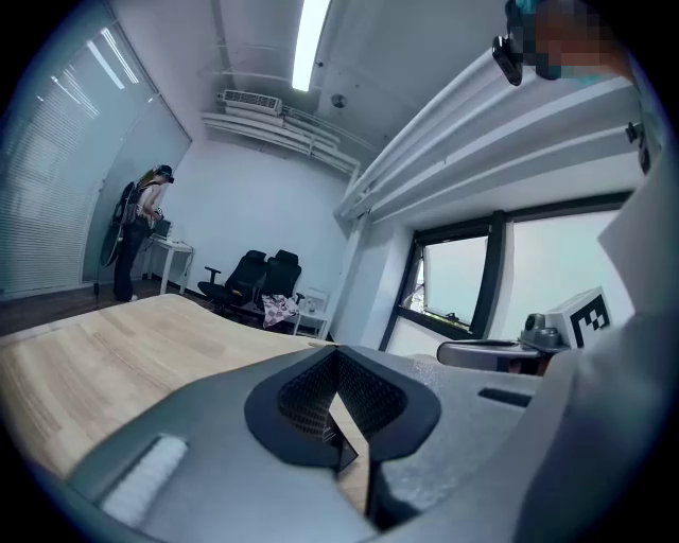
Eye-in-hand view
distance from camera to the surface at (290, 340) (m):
0.56
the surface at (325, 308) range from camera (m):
2.49
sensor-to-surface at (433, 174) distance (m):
1.10
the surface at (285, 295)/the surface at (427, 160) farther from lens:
surface at (285, 295)
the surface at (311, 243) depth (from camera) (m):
2.54
